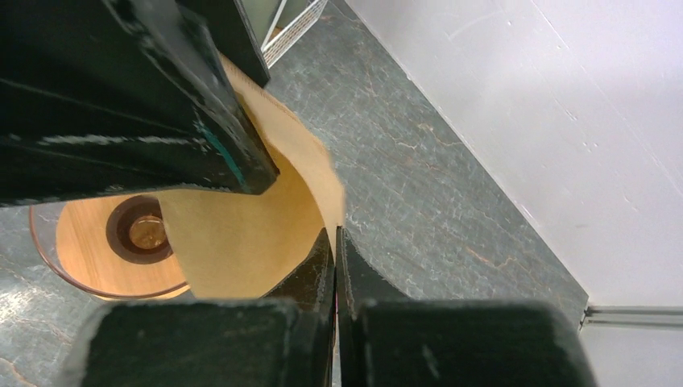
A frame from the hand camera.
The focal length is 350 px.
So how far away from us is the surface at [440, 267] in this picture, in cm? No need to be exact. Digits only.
58
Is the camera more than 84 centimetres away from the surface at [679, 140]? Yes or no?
No.
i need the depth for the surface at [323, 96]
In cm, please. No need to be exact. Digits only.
57
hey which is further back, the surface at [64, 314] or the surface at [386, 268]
surface at [386, 268]
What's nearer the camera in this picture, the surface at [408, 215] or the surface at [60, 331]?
surface at [60, 331]
